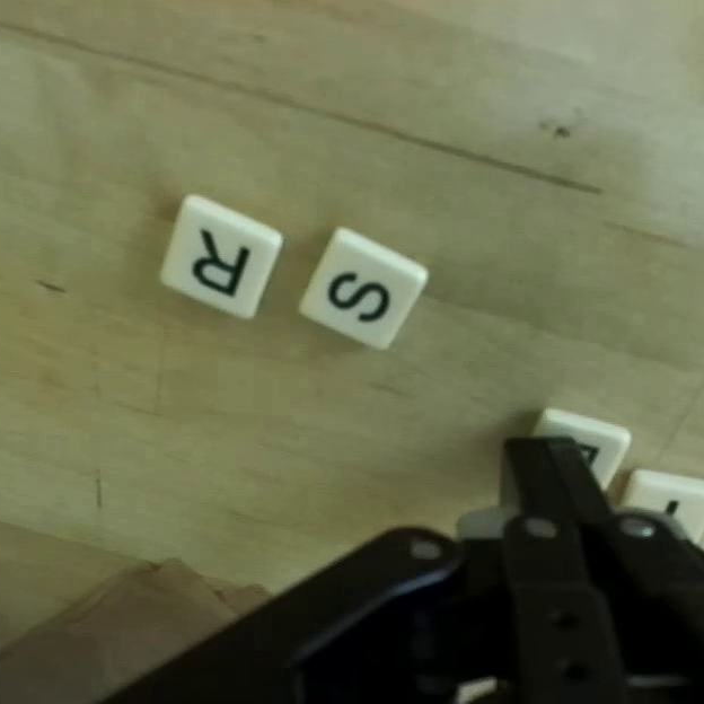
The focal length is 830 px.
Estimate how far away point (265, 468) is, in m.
0.187
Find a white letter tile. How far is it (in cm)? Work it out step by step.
Location: (598, 434)
Endpoints: (537, 415), (622, 461)
Apparent size = √((622 − 537)² + (461 − 415)²) = 97 px
True size ≈ 2.1 cm
Depth = focal length × true size ÷ apparent size = 830 × 2.1 ÷ 97 = 18.0 cm
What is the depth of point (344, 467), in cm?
18.4
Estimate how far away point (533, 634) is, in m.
0.094
